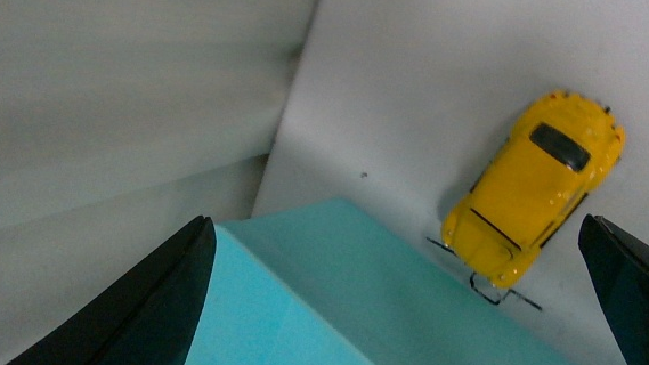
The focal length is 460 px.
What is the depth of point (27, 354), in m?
0.06
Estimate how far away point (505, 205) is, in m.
0.21
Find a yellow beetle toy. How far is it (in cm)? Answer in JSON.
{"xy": [535, 183], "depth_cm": 20.2}
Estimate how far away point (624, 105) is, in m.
0.22
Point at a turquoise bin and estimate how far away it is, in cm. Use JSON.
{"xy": [350, 310], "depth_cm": 19.8}
